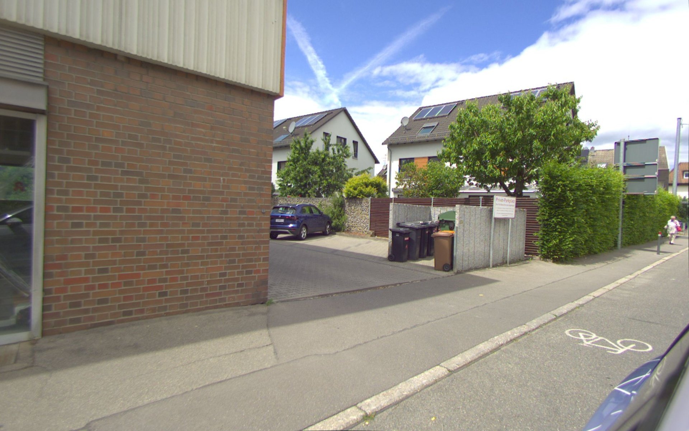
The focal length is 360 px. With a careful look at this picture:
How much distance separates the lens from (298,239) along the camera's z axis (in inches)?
607

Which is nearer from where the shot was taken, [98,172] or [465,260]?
[98,172]

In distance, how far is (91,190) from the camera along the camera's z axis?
3.91 meters

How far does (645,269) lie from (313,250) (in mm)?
9784

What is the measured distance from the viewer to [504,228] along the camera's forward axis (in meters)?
10.2

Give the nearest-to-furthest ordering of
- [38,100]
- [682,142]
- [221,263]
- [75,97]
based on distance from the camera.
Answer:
1. [38,100]
2. [75,97]
3. [221,263]
4. [682,142]

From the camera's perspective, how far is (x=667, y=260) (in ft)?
40.9

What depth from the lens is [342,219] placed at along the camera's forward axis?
18617mm

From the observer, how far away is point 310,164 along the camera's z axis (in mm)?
26214

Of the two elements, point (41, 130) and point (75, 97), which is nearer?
point (41, 130)

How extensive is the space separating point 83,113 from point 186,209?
145cm

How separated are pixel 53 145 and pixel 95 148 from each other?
367 mm

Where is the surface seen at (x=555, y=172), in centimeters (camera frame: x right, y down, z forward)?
(648, -112, 1071)

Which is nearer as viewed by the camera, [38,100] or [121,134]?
[38,100]

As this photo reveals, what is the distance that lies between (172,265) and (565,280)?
8090mm

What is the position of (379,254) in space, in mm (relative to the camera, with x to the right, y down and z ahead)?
(1262, 1298, 11300)

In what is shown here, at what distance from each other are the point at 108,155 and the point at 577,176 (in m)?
11.7

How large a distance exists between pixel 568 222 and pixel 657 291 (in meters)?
3.75

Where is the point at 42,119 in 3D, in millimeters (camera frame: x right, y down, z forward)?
(-3019, -900, 3619)

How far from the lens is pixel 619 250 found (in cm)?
1425

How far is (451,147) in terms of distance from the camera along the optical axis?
14.7 metres

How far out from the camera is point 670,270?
10.1m

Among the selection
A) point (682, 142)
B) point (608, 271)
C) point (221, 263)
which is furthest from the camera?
point (682, 142)
